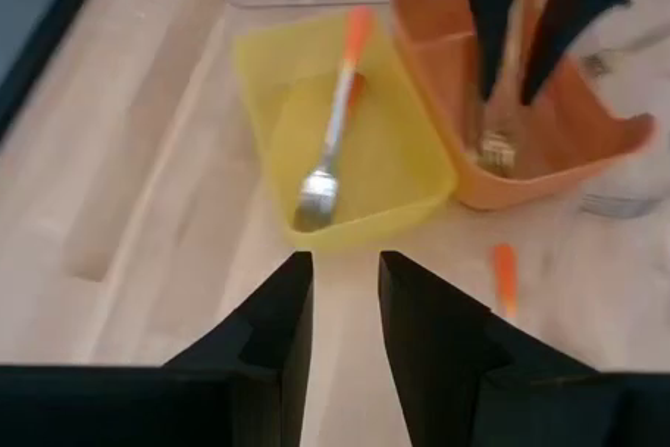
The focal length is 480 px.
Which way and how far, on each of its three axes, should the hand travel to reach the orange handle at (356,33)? 0.036 m to the right, 0.041 m up and 0.319 m forward, gripper frame.
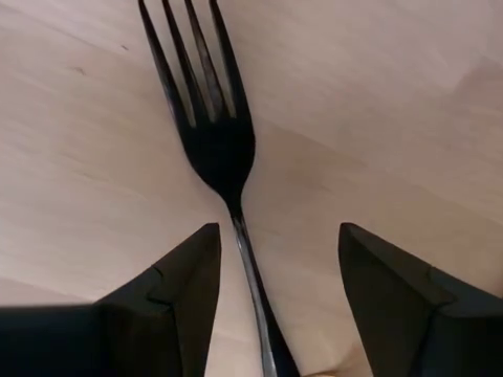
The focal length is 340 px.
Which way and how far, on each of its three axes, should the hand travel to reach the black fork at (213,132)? 0.023 m to the left, 0.034 m up and 0.015 m forward, gripper frame.
